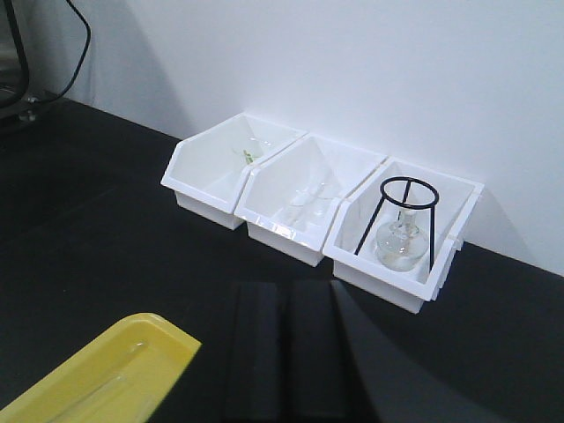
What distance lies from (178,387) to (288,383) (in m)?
0.019

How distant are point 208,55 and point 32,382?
0.641 meters

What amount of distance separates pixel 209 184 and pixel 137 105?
36.7cm

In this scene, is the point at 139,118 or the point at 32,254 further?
the point at 139,118

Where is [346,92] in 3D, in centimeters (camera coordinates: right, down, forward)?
(11.2, -18.3, 74.9)

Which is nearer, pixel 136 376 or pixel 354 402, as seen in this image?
pixel 354 402

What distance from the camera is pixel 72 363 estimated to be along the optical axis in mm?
484

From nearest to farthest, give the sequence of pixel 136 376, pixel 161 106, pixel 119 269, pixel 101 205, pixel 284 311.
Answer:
1. pixel 284 311
2. pixel 136 376
3. pixel 119 269
4. pixel 101 205
5. pixel 161 106

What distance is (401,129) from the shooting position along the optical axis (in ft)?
2.380

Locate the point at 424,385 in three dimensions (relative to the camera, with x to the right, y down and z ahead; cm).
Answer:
(2.4, 3.2, 7.4)

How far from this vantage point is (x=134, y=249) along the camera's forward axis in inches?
27.26

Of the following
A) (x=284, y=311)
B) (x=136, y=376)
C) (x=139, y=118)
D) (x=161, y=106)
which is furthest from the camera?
(x=139, y=118)

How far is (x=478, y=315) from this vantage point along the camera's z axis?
610 mm

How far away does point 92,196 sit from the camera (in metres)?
0.818

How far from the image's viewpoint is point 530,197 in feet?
2.174

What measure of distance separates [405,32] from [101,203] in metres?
0.592

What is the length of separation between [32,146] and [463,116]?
0.885 metres

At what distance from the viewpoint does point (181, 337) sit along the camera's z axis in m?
0.515

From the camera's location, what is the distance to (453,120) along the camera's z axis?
673 mm

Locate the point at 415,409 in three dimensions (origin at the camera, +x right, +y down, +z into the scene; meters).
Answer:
(0.020, 0.031, 0.066)

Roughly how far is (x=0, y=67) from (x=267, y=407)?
1199 millimetres

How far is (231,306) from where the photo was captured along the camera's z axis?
100 mm

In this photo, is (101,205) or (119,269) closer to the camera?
(119,269)
